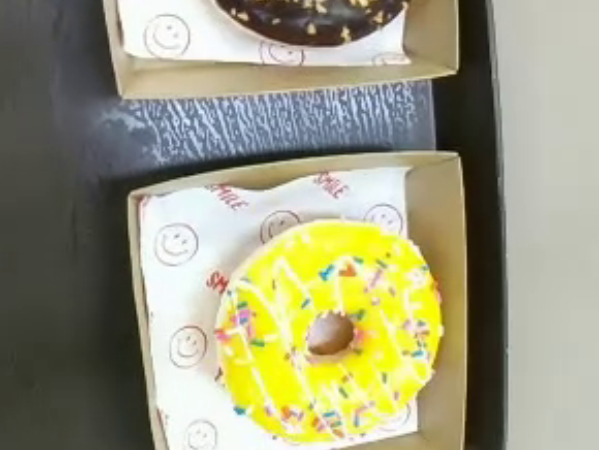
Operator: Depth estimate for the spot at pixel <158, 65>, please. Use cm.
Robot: About 27.9 cm
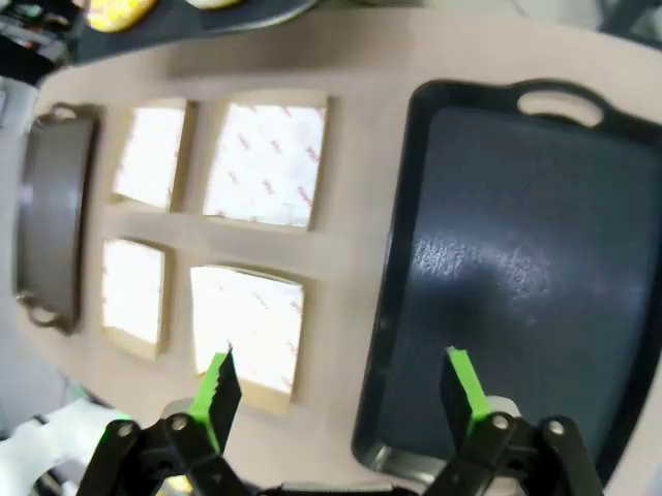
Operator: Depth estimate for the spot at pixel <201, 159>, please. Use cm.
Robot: About 42.5 cm
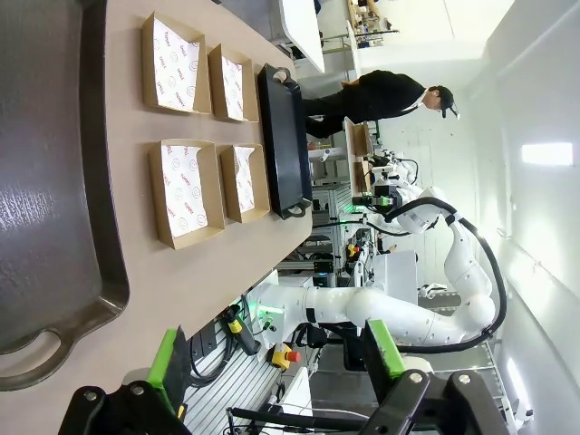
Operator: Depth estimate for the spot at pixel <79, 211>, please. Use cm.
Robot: About 29.9 cm
